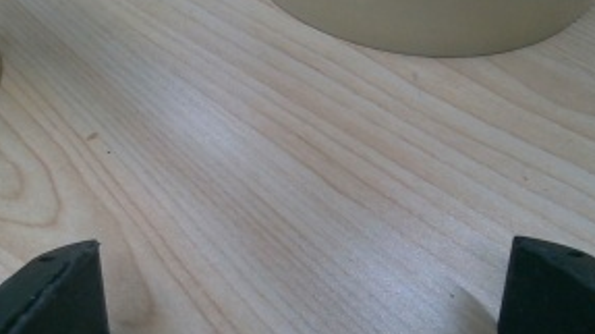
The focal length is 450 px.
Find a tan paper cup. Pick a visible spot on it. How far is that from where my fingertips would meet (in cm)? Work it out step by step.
Where the fingertips would meet: at (299, 260), depth ~ 11.2 cm
Tan paper cup: at (415, 15), depth ~ 12.7 cm
Ahead = object depth - fingertip depth = 12.7 - 11.2 = 1.5 cm
Right of the fingertips ~ 3.4 cm
Down from the fingertips ~ -6.9 cm
Total distance = sqrt(ahead**2 + right**2 + down**2) = sqrt(1.5**2 + 3.4**2 + (-6.9)**2) = 7.8 cm
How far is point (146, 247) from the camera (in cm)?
10.8
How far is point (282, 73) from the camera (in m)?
0.135
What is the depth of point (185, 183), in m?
0.116
